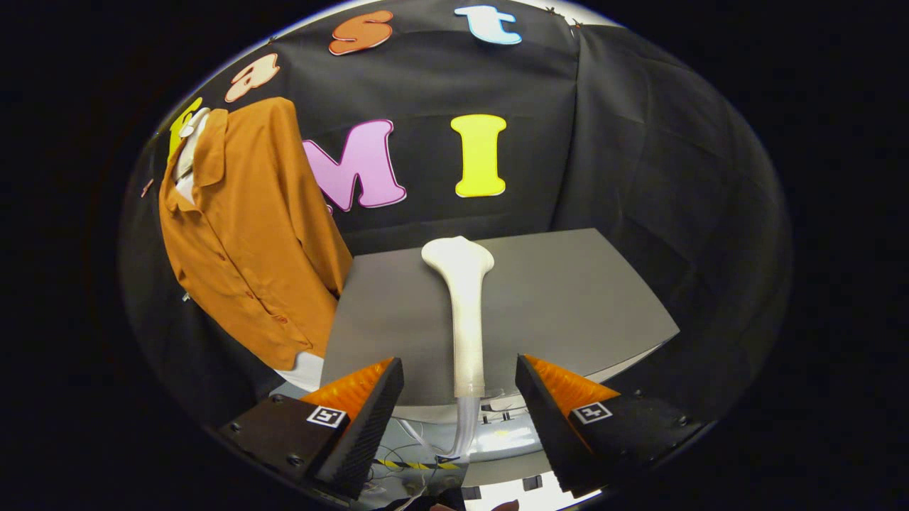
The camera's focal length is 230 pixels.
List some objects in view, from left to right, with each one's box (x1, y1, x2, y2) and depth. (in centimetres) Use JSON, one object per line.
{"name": "purple letter M", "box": [303, 120, 406, 211], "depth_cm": 55.9}
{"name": "yellow letter", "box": [451, 114, 506, 197], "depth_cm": 57.8}

